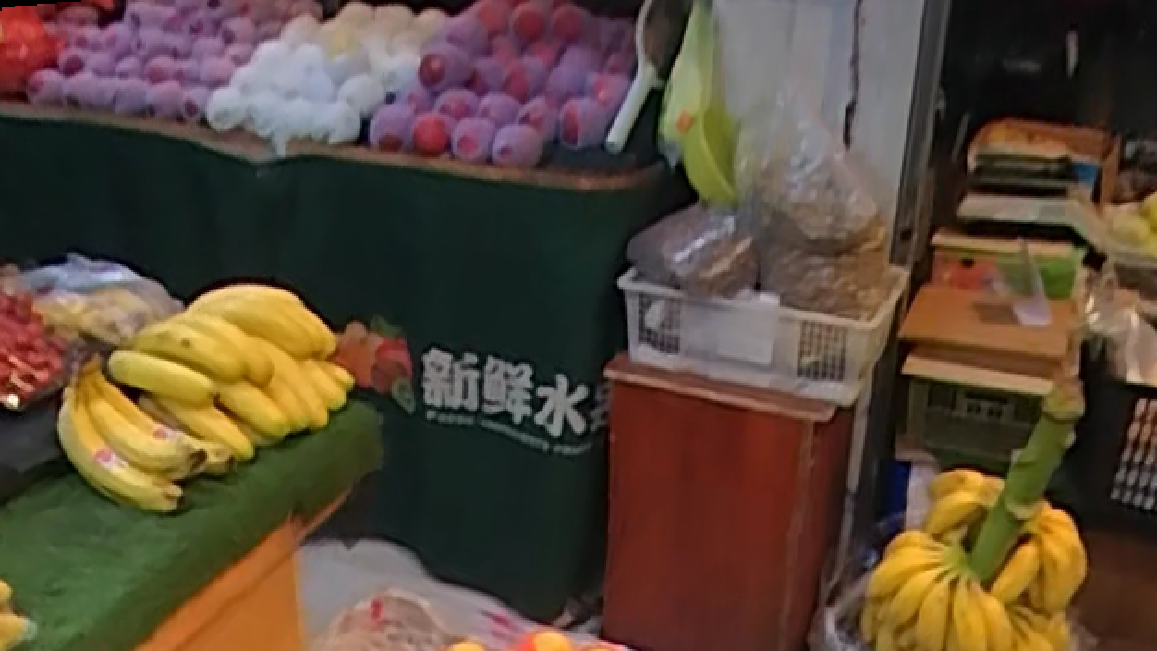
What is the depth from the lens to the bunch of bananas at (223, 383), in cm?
142.3
